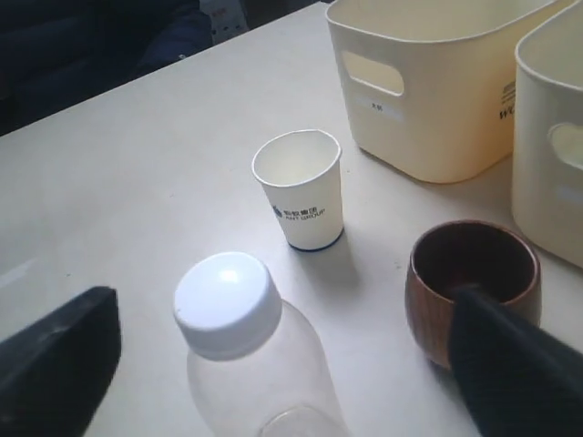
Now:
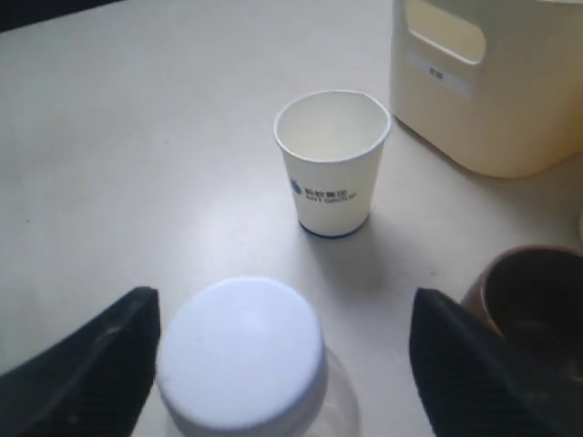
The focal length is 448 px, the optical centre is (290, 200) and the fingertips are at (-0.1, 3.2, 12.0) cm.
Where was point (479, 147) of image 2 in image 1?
[421, 160]
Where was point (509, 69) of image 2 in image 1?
[423, 95]
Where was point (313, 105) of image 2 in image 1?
[282, 145]
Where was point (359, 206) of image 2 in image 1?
[331, 220]
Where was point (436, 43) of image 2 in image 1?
[370, 83]
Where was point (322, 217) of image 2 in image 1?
[303, 233]
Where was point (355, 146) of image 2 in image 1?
[317, 170]
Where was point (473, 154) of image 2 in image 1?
[419, 167]
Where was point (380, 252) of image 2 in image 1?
[355, 256]
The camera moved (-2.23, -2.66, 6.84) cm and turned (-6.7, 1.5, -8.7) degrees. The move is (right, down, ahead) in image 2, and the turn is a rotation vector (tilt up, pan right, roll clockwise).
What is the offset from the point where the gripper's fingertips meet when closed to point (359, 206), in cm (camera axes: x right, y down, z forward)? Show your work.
Match in image 1: (331, 220)
Lens distortion: small
Without the rotation = (331, 220) rotated by (6.7, -1.5, 8.7) degrees = (320, 173)
Parallax in x = 320 - 359 = -39 px
Pixels from centre = 320 - 290 = 30 px
Depth = (focal length × move right - pixels from centre × move ahead) / parallax = (448 × (-2.23) - 30 × 6.84) / (-39) = (-999.04 - 205.2) / (-39) = -1204.24 / (-39) = 30.9 cm
Right of the camera = (x - centre x) × depth / focal length = (359 - 290) × 30.9 / 448 = 4.8 cm
Down from the camera = (y - centre y) × depth / focal length = (206 - 200) × 30.9 / 448 = 0.4 cm
From the fingertips = (right, down, depth) - fingertips = (4.8, 0.4, 30.9) - (-0.1, 3.2, 12.0) = (4.9, -2.8, 18.9) cm
Would the fingertips close on that exact spot? no
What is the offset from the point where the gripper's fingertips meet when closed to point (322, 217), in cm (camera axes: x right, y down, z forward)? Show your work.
Match in image 1: (303, 233)
Lens distortion: small
Without the rotation = (303, 233) rotated by (6.7, -1.5, 8.7) degrees = (290, 181)
Parallax in y = 181 - 217 = -36 px
Pixels from centre = 181 - 200 = -19 px
Depth = (focal length × move down - pixels from centre × move ahead) / parallax = (448 × (-2.66) - (-19) × 6.84) / (-36) = (-1191.68 - (-129.96)) / (-36) = -1061.72 / (-36) = 29.5 cm
Right of the camera = (x - centre x) × depth / focal length = (322 - 290) × 29.5 / 448 = 2.1 cm
Down from the camera = (y - centre y) × depth / focal length = (217 - 200) × 29.5 / 448 = 1.1 cm
From the fingertips = (right, down, depth) - fingertips = (2.1, 1.1, 29.5) - (-0.1, 3.2, 12.0) = (2.2, -2.1, 17.5) cm
Would the fingertips close on that exact spot? no
